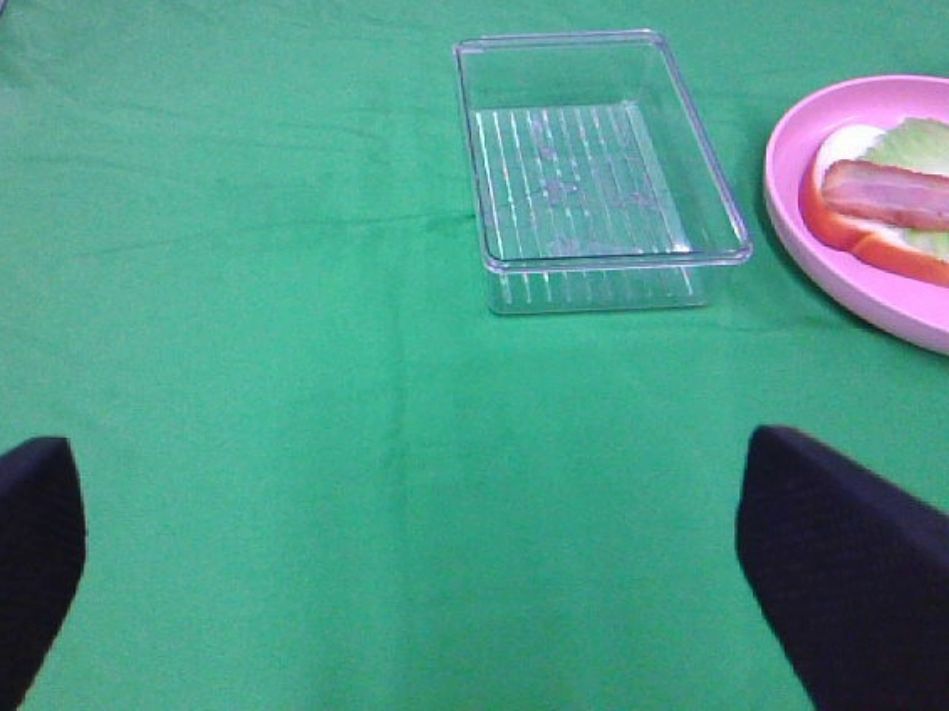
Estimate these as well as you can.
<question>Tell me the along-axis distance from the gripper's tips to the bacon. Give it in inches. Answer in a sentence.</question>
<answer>The bacon lies ahead of the gripper tips, along the gripper axis, by 12.9 inches.</answer>
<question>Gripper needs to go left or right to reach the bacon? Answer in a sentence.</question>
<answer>Aligning the TCP with the bacon requires a shift to the right.</answer>
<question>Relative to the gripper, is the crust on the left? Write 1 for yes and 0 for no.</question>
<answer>0</answer>
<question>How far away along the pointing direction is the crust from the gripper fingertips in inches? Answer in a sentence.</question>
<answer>The fingertips would draw even with the crust after a forward move of 13.1 inches.</answer>
